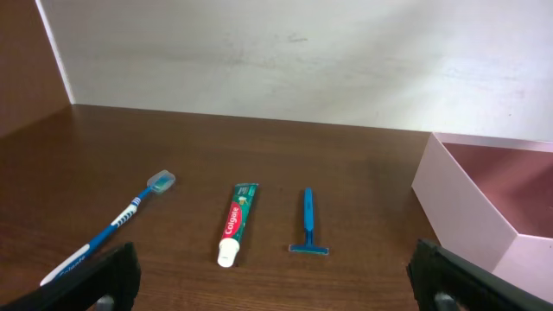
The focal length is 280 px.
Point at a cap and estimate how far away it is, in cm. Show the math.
Location: (229, 246)
Endpoints: (226, 267), (230, 238)
Apparent size = sqrt((230 - 226)**2 + (267 - 238)**2) = 29 px
Physical size ~ 2.8 cm
Depth = focal length * physical size / apparent size = 280 * 2.8 / 29 = 27.0 cm
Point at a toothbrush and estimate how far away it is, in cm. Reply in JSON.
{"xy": [162, 180], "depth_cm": 39.1}
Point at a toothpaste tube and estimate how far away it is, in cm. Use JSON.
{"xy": [244, 189], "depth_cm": 38.0}
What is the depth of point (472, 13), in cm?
48.9
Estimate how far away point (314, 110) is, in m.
0.61
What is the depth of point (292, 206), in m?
0.38
